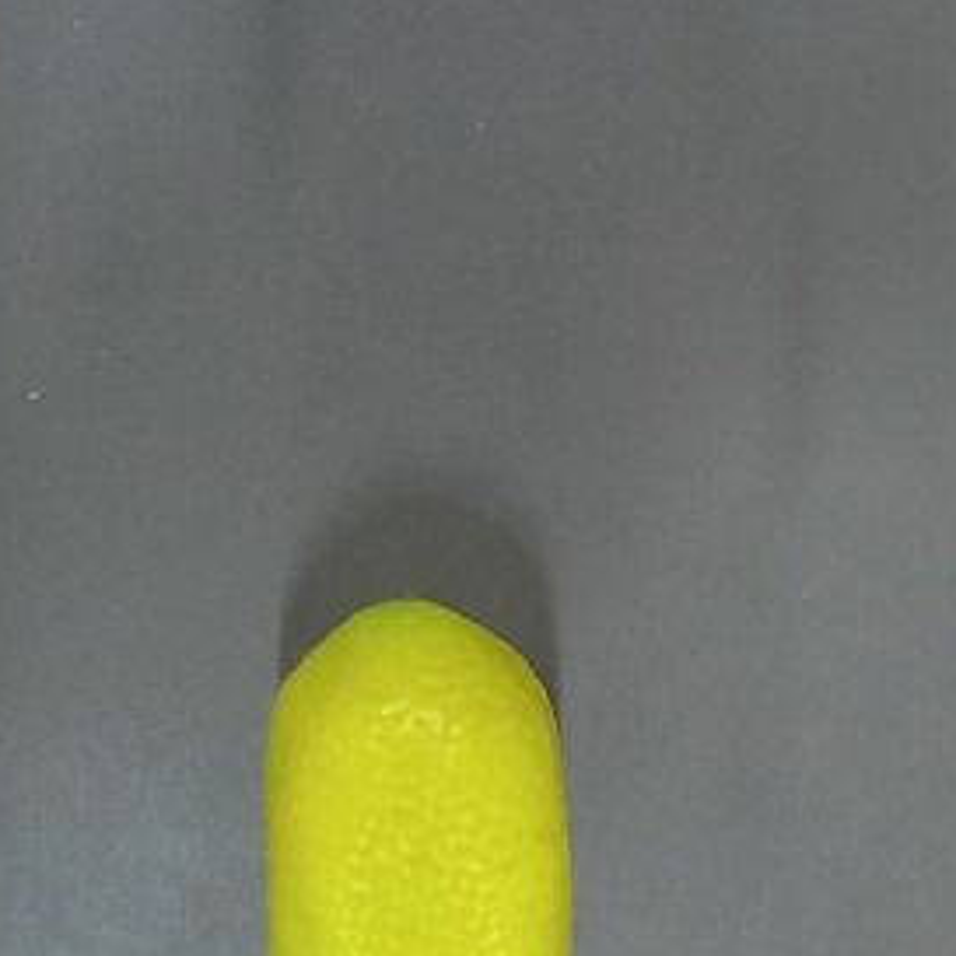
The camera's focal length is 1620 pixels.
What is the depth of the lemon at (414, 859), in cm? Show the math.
Real size ≈ 4.9 cm
Edge pixels: (271, 859), (569, 859)
Size in pixels = 569 - 271 = 298 px
Depth = focal length · real size / size in pixels = 1620 · 4.9 / 298 = 26.6 cm
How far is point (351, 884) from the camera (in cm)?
25.9
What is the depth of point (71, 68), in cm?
29.5
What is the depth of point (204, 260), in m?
0.297
